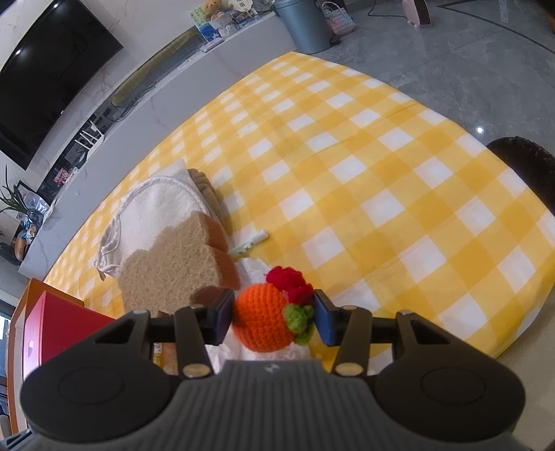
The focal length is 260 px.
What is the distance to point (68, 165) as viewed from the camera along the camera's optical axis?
1512 mm

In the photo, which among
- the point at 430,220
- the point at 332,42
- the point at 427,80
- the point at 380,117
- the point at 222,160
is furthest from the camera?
the point at 332,42

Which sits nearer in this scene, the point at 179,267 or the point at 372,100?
the point at 179,267

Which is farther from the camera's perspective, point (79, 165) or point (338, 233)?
point (79, 165)

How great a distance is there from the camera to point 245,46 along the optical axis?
49.92 inches

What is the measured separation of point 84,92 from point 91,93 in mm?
52

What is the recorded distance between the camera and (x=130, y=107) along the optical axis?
1424mm

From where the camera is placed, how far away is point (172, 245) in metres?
0.196

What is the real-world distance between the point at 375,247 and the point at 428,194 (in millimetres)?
68

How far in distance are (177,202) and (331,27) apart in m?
1.618

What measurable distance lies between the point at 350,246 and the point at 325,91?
0.798 ft

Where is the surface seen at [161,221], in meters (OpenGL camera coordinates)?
(-0.115, 0.012, -0.249)

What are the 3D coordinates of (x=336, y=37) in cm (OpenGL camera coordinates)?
(38.3, 120.1, -123.1)

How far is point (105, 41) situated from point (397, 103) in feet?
5.612

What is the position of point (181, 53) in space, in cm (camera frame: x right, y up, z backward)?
(-62.3, 120.9, -136.7)

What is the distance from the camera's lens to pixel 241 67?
1.361 meters

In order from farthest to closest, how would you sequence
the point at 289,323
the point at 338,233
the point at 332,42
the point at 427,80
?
the point at 332,42 > the point at 427,80 > the point at 338,233 > the point at 289,323

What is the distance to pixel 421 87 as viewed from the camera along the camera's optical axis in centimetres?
78.6

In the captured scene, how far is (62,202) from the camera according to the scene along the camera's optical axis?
56.99 inches

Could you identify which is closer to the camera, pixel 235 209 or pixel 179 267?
pixel 179 267

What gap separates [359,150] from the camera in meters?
0.249

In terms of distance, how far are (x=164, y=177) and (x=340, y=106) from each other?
0.229 meters

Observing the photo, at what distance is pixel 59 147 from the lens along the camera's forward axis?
54.42 inches
